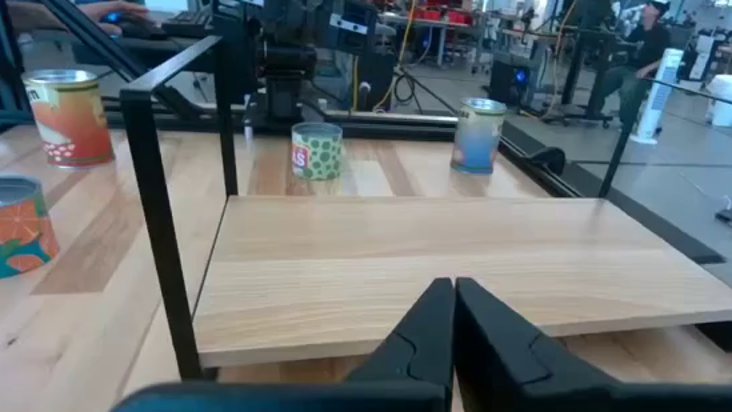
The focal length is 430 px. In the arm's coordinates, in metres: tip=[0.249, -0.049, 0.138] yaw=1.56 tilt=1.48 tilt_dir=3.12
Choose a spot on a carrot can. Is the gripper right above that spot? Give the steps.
Carrot can: at (20, 247)
Going straight down, the gripper lands: below the image
Gap right in the image ≈ -0.299 m
Gap up in the image ≈ 0.196 m
Image right, in the arm's axes = (cos(yaw), sin(yaw)) = (cos(1.56), sin(1.56)) = (0.011, 1.000)
Image up, in the arm's axes = (-sin(yaw), cos(yaw)) = (-1.000, 0.011)
Move = gap right × image right + gap up × image up = -0.299 × (0.011, 1.000) + 0.196 × (-1.000, 0.011) = (-0.199, -0.297) m
New position = tip + move = (0.249, -0.049) + (-0.199, -0.297) = (0.050, -0.346) m
Length of the move = √((-0.199)² + (-0.297)²) = 0.358 m
Lined up (within 0.02 m)? 0.358 ≥ 0.02, so no
